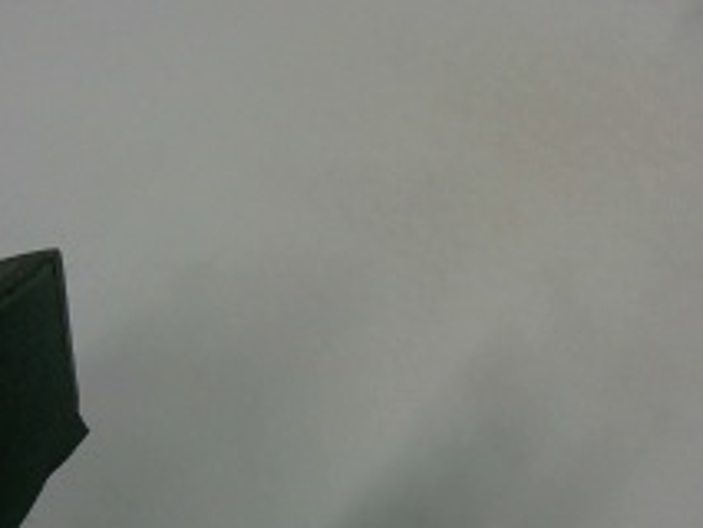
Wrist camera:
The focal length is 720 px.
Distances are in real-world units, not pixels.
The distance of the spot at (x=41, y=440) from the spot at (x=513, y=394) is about 13 centimetres.
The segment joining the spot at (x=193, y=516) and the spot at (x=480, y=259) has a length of 11 centimetres.
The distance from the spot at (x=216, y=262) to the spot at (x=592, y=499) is 11 centimetres.
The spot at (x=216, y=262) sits 20 centimetres from the camera.
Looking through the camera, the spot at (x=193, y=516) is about 16 centimetres away.
